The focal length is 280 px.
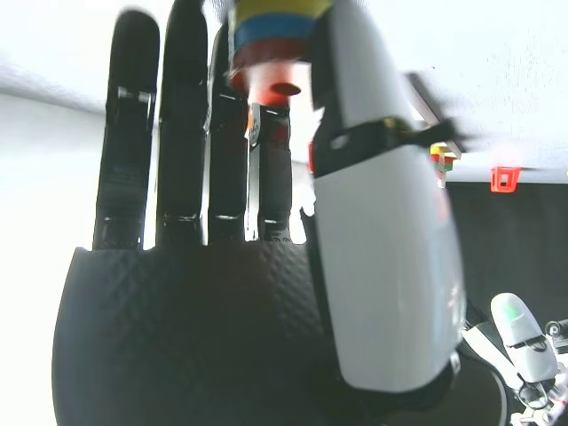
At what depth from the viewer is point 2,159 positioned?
8.71 inches
